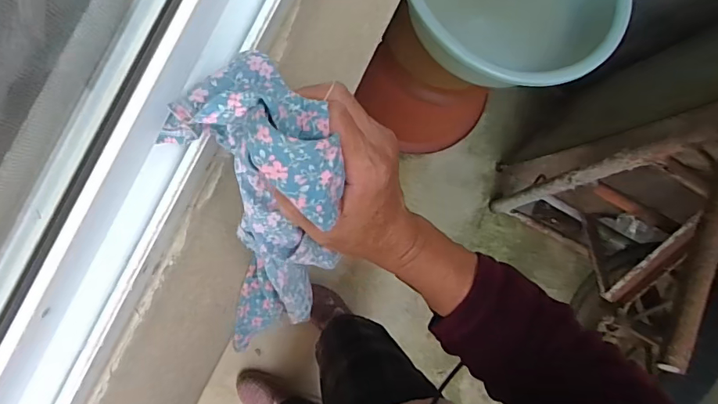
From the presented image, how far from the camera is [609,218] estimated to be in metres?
1.221

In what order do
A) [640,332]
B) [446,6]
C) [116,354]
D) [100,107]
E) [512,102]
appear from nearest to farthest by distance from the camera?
[100,107] → [116,354] → [446,6] → [640,332] → [512,102]

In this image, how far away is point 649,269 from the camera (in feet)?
2.728

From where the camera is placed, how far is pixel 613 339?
0.894m

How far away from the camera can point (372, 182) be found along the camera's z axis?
28.1cm

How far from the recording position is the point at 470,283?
34.8cm

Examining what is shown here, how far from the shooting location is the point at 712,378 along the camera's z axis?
0.713 meters

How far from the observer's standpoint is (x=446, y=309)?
1.157ft

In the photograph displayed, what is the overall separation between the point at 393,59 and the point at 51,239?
0.769 metres

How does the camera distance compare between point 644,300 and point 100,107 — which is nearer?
point 100,107

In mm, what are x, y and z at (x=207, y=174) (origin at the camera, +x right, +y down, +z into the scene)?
(-110, -20, 352)

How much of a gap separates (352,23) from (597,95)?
85.4cm

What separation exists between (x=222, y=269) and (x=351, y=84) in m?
0.171

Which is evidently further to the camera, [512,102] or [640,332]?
[512,102]

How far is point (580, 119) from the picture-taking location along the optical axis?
109.5 cm

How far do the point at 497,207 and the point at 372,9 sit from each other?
912 mm

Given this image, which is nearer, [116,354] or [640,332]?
[116,354]

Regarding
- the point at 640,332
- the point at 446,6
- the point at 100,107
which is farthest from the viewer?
the point at 640,332

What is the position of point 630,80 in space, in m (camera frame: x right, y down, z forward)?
(0.539, -0.242, 0.960)

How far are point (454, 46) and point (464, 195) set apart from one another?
26.59 inches

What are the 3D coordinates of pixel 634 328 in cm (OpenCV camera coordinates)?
(51.3, 23.5, 89.7)

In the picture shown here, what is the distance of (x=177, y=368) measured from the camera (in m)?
0.356

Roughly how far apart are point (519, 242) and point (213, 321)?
1.061 metres
